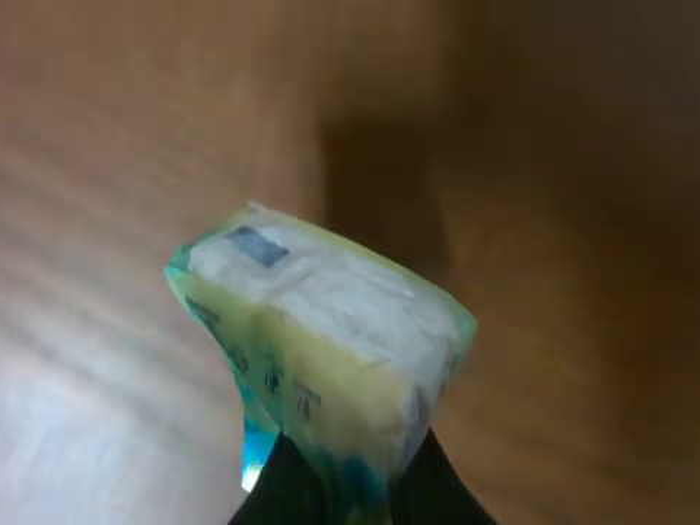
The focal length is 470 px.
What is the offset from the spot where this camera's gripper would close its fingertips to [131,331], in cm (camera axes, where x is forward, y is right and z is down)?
(6.0, -7.0, -1.1)

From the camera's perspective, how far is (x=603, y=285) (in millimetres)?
190

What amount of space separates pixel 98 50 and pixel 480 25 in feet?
0.407

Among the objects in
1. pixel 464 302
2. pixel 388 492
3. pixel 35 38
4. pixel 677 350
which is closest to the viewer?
pixel 388 492

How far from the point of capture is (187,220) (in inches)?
6.01

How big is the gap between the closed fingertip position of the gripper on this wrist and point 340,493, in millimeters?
25

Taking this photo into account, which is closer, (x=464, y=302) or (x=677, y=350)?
(x=464, y=302)

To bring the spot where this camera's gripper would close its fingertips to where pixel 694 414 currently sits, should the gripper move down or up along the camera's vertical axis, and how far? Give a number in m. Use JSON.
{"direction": "down", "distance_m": 0.033}

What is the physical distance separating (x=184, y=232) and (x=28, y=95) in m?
0.060

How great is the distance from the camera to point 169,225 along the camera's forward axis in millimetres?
152

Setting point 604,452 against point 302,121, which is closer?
point 302,121

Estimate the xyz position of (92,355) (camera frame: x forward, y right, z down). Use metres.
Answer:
(0.154, -0.085, 0.031)

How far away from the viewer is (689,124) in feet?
0.610

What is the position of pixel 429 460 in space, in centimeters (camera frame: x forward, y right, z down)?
(6.7, 1.1, 2.8)

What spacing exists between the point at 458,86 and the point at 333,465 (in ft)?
0.450

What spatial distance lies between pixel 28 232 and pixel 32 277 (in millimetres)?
14

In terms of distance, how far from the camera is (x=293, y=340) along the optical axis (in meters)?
0.074

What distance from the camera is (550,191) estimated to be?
0.178 m

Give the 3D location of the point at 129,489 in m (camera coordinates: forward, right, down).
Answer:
(0.164, -0.078, 0.080)

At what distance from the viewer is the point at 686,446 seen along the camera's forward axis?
212 millimetres

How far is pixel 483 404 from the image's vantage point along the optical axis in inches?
7.38

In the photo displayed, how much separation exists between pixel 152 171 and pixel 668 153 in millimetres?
192

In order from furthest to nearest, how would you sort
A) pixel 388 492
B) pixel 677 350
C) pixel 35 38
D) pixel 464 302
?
pixel 677 350 → pixel 464 302 → pixel 35 38 → pixel 388 492

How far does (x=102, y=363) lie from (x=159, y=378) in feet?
0.062

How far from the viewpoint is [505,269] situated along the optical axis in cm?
18.0

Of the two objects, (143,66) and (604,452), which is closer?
(143,66)

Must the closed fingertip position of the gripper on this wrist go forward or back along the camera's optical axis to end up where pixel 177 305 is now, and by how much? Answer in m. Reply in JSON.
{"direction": "forward", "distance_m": 0.061}
